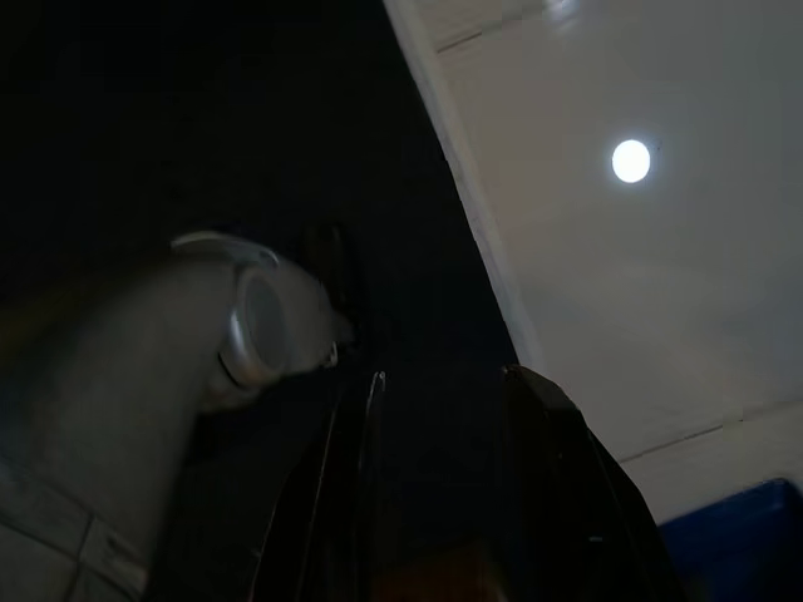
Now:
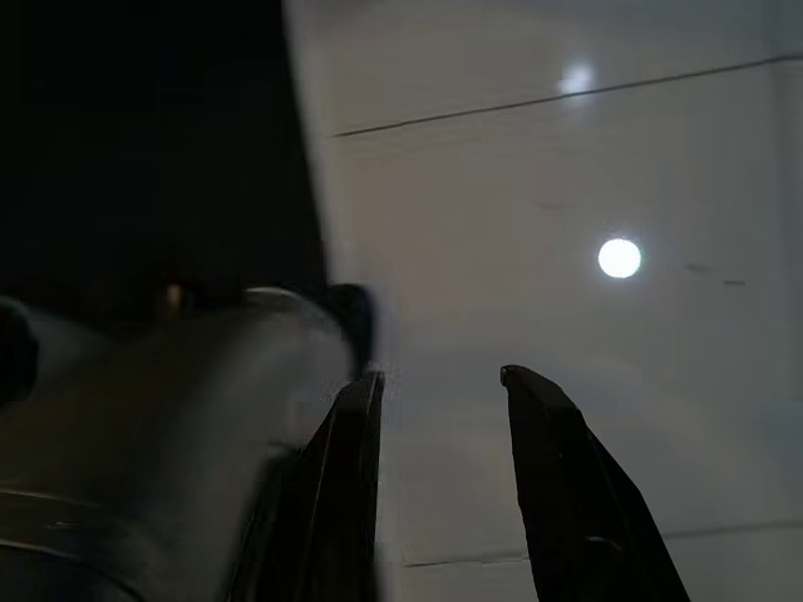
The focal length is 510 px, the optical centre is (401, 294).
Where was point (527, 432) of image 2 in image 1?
on the gripper
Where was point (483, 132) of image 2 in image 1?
out of view
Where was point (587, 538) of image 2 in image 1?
on the gripper
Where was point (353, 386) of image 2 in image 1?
on the gripper
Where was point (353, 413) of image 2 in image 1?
on the gripper
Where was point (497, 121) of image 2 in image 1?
out of view
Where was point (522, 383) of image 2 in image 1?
on the gripper
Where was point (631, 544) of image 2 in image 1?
on the gripper
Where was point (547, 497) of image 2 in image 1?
on the gripper
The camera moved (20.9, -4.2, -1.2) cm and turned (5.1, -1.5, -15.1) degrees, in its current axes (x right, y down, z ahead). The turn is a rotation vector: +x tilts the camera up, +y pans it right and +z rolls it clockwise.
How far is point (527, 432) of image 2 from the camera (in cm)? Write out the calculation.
Same point in image 1: it moves with the camera, so can't triangulate
Estimated depth ~ 9.3 cm
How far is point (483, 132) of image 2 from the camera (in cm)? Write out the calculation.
Same point in image 1: out of view, so can't triangulate
Estimated depth ~ 62.0 cm
